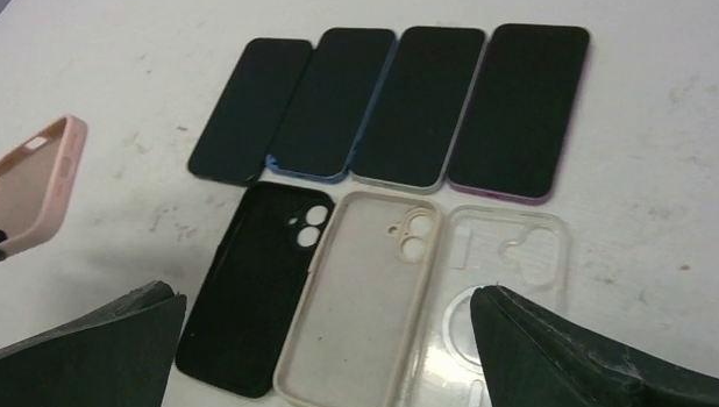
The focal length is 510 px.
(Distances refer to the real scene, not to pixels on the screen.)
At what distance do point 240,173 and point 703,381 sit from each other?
36.3 cm

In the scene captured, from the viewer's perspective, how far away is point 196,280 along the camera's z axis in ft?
1.222

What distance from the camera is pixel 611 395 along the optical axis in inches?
3.00

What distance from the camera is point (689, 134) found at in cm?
33.2

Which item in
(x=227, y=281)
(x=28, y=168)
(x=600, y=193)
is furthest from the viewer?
(x=227, y=281)

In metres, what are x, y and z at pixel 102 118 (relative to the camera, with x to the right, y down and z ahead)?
(-0.254, -0.085, 0.491)

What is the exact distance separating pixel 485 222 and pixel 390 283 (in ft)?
0.244

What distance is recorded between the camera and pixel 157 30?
21.07 inches

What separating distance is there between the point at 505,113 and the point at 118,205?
0.326 meters

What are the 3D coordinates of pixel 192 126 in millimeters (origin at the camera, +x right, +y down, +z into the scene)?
(-151, -69, 452)

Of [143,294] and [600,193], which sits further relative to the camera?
[600,193]

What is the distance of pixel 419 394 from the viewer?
0.294m

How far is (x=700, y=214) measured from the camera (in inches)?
12.05

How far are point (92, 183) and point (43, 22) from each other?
11.52 inches

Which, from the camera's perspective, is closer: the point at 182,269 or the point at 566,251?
the point at 566,251

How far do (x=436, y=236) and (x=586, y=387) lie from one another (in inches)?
9.77

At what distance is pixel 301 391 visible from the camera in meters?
0.310

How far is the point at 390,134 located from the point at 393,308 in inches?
5.24

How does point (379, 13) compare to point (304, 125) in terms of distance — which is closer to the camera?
point (304, 125)

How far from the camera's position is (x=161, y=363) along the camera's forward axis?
0.418 feet

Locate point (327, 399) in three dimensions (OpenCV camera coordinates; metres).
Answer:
(-0.020, 0.121, 0.304)

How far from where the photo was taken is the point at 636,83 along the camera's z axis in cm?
36.0

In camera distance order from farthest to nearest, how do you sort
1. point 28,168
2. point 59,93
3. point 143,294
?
point 59,93 > point 28,168 > point 143,294
